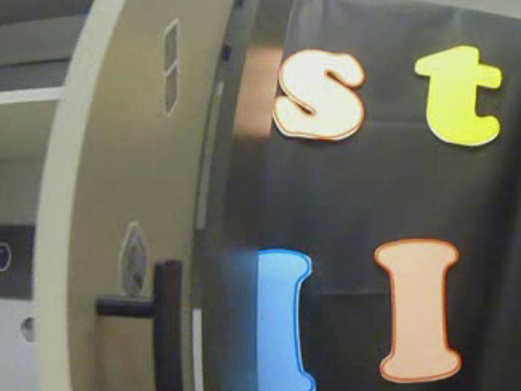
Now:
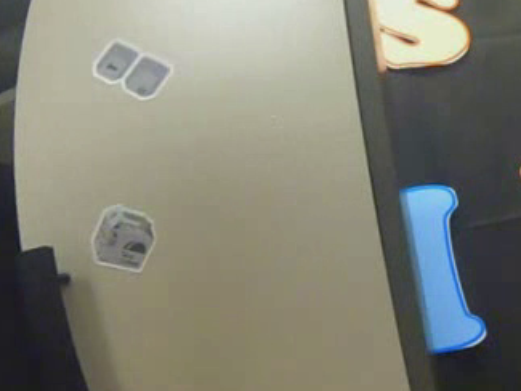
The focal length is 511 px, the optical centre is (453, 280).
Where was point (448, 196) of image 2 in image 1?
[302, 263]
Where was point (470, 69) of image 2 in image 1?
[355, 148]
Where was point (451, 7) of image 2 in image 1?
[355, 84]
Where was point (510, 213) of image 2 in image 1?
[358, 289]
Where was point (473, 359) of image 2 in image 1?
out of view
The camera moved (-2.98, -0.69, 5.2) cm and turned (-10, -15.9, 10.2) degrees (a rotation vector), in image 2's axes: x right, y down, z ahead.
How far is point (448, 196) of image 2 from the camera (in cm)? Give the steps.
Same point in image 1: (302, 263)
Lens distortion: too large to triangulate
Depth ≈ 86.6 cm
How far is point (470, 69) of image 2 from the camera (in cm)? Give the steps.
Same point in image 1: (355, 148)
Lens distortion: too large to triangulate
Depth ≈ 88.0 cm
